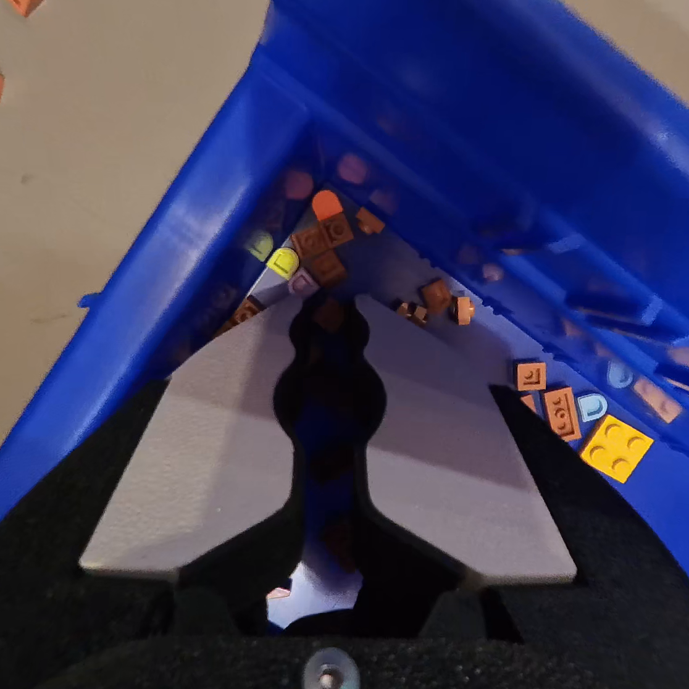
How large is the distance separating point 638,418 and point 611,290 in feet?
0.292

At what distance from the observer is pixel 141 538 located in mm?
67

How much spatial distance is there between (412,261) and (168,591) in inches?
4.24

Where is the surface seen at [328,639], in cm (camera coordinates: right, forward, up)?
(-0.2, 5.4, -3.2)

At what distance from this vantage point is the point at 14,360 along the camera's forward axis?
15.3 cm

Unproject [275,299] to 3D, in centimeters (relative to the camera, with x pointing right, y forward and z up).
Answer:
(-2.1, 14.8, 1.4)

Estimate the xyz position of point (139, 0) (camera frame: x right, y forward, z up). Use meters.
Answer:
(-0.057, 0.134, 0.095)

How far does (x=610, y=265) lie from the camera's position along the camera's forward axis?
7.1 cm

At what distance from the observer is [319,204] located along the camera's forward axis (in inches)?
5.44

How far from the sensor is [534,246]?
7.9 cm

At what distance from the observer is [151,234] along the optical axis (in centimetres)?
9.7

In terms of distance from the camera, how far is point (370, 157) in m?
0.095

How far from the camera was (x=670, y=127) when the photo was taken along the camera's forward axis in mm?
45

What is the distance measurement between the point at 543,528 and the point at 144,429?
6.4cm

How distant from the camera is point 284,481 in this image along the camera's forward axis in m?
0.076
